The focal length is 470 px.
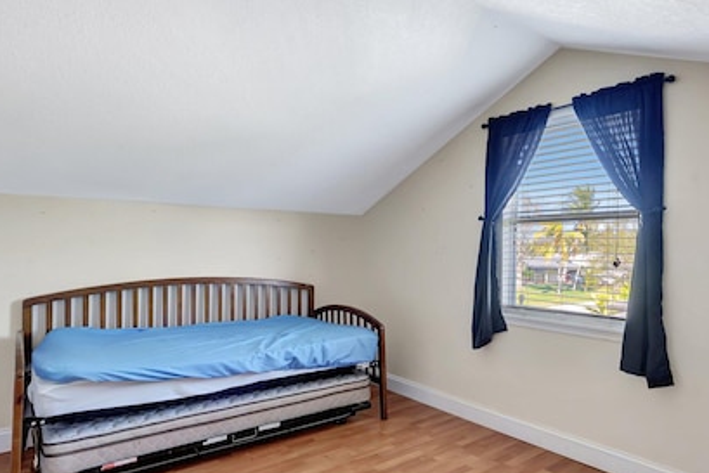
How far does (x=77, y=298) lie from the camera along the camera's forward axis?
3225 mm

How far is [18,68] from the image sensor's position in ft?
7.15

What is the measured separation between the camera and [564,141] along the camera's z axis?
2.73 meters

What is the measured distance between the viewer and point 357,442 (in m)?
2.85

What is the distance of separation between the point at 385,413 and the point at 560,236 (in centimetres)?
165

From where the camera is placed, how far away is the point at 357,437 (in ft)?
9.60

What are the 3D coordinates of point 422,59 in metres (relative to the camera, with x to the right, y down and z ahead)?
(0.38, -0.93, 2.53)

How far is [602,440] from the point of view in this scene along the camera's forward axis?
7.79 feet

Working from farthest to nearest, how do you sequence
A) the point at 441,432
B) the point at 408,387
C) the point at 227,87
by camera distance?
the point at 408,387, the point at 441,432, the point at 227,87

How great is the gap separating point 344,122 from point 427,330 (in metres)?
1.68

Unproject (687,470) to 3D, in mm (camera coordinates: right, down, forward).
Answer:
(1593, 1119, 2016)

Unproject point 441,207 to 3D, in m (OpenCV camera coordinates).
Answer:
(0.67, -0.22, 3.51)

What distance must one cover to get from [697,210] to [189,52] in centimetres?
243

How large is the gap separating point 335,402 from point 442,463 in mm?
804

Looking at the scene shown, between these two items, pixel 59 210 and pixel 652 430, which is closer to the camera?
pixel 652 430

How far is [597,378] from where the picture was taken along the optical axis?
2.41 meters

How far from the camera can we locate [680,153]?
6.98 feet

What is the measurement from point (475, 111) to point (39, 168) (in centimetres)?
260

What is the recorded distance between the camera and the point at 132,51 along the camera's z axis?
2177mm

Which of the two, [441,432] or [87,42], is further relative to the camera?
[441,432]

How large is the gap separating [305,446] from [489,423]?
120cm

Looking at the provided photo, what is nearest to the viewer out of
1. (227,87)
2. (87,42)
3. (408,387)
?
(87,42)

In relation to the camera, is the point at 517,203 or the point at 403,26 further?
the point at 517,203
